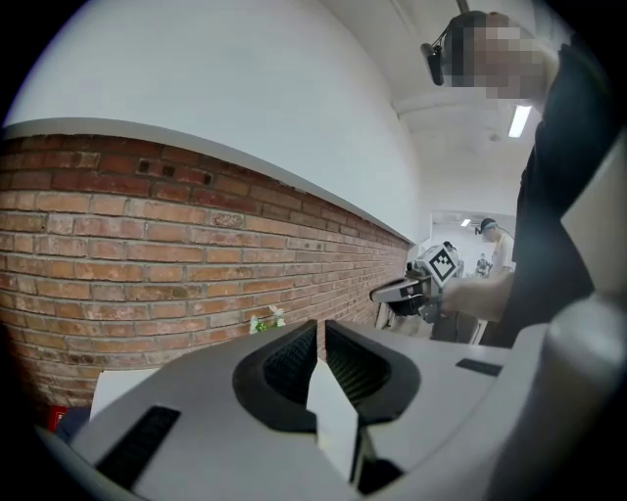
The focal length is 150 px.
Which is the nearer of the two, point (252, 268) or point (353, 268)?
point (252, 268)

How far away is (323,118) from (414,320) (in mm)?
3242

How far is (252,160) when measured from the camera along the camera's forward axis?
0.36 m

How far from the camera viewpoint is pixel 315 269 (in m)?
0.78

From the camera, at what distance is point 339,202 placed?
0.69 metres

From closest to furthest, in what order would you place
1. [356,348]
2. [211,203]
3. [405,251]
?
[356,348]
[211,203]
[405,251]

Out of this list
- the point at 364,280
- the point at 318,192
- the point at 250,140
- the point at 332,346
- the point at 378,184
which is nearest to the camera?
the point at 332,346

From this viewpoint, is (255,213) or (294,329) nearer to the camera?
(294,329)

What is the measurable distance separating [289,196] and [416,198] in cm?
231.4

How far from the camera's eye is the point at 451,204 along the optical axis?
2136 mm

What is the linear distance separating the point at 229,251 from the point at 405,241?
2.57 metres

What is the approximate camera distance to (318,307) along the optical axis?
2.742ft

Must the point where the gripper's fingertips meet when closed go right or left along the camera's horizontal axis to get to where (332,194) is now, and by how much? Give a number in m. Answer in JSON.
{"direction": "right", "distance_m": 0.058}

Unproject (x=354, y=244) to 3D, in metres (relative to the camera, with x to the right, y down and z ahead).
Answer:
(0.266, -0.043, 1.034)

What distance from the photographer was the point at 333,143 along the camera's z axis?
0.54 meters

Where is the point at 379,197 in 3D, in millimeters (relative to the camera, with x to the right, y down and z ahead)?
(424, -359, 925)

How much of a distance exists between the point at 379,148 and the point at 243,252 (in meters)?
1.08

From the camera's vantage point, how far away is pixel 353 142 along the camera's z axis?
0.64 meters

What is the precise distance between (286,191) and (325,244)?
0.35 m

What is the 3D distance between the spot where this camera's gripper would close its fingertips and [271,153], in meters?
0.44

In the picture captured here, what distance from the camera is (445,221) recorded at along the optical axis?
4545 millimetres

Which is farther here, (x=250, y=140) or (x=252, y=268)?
(x=252, y=268)

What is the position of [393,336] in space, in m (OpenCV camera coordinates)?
(0.045, 0.050, 0.074)

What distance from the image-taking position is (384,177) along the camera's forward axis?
967 millimetres

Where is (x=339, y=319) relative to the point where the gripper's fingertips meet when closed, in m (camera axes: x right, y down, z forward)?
(0.160, 0.462, 0.921)

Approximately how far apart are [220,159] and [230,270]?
14.60 inches

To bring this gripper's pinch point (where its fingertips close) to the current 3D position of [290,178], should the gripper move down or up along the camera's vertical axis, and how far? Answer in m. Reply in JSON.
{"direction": "up", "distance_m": 0.301}
